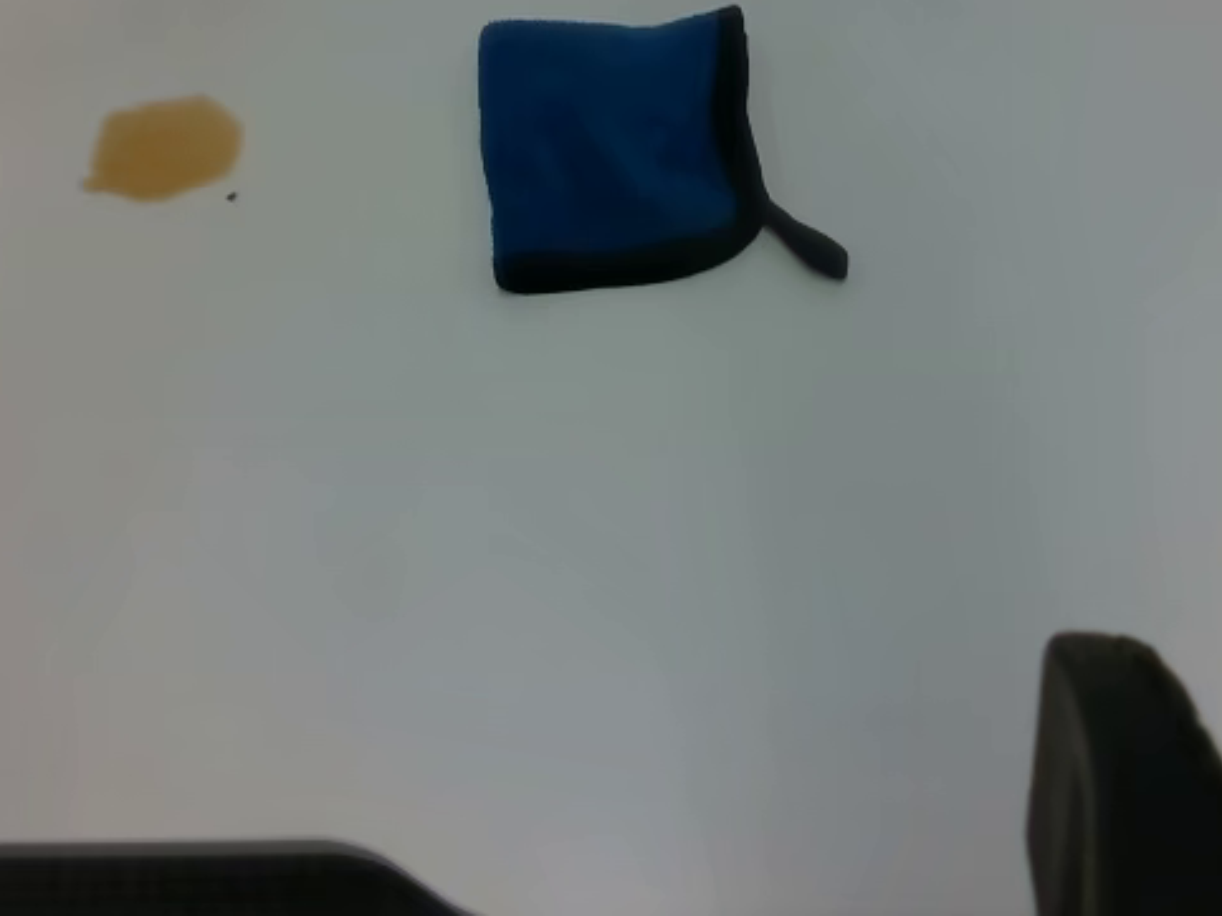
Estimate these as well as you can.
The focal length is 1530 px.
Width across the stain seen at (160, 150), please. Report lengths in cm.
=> 6 cm
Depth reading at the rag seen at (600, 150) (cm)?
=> 58 cm
